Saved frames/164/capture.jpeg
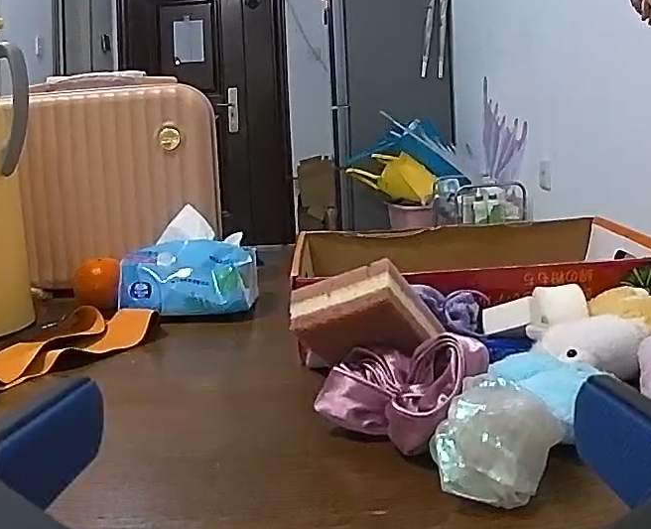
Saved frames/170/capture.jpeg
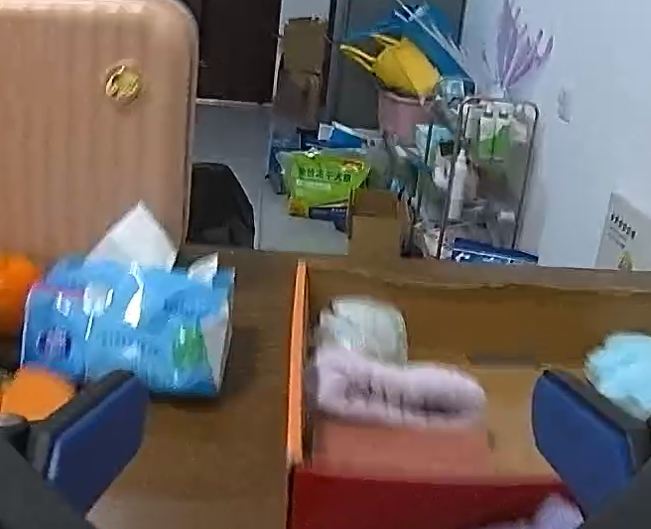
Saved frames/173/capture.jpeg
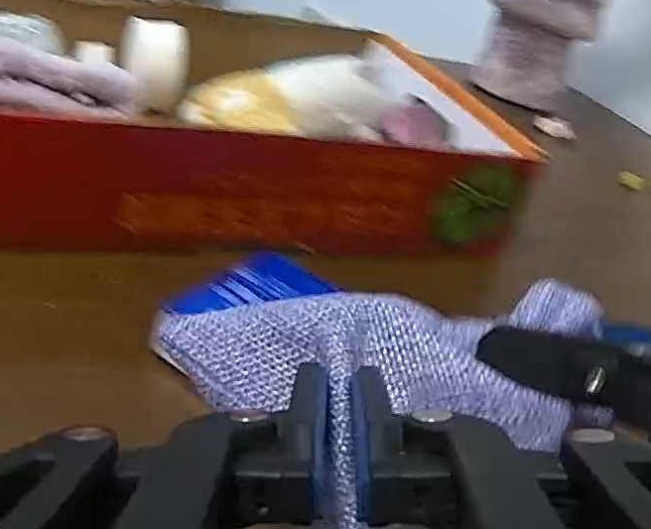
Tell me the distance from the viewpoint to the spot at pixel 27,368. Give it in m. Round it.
0.3
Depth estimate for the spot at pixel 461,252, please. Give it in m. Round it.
0.4
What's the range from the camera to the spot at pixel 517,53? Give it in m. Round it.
0.8
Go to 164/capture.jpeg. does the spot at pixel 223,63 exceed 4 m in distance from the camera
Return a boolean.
True
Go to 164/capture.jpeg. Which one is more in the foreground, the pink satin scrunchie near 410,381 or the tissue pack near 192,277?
pink satin scrunchie
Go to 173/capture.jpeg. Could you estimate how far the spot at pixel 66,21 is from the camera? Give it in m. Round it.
0.5
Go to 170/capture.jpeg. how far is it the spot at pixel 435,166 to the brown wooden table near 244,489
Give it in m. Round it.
2.1
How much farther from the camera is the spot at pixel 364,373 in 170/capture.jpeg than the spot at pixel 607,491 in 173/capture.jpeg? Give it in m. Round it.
0.3
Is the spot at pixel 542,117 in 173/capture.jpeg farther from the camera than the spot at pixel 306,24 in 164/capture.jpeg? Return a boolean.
False
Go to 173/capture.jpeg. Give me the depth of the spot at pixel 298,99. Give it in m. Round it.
0.4
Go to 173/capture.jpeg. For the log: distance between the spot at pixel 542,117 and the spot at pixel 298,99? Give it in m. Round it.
0.4
